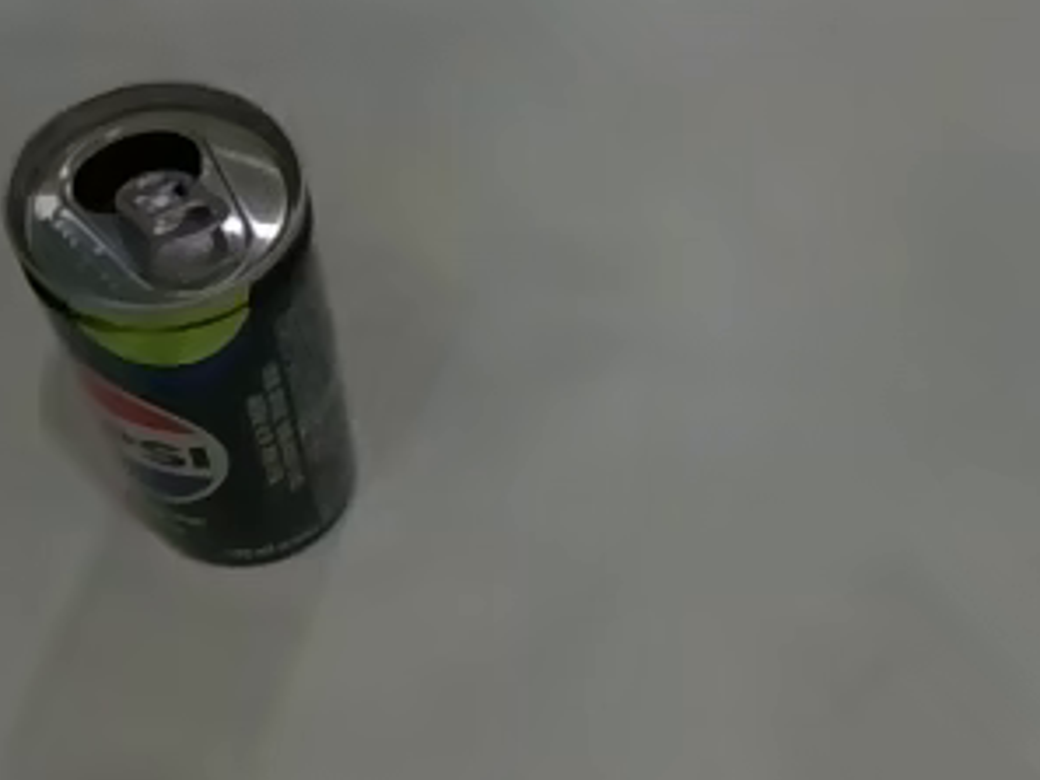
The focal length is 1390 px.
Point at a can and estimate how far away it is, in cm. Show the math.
Location: (180, 264)
Edge pixels: (80, 379), (317, 265)
Apparent size = √((317 - 80)² + (379 - 265)²) = 263 px
Physical size ≈ 4.8 cm
Depth = focal length · physical size / apparent size = 1390 · 4.8 / 263 = 25.4 cm
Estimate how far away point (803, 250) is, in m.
0.372
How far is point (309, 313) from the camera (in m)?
0.255
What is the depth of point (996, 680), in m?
0.321
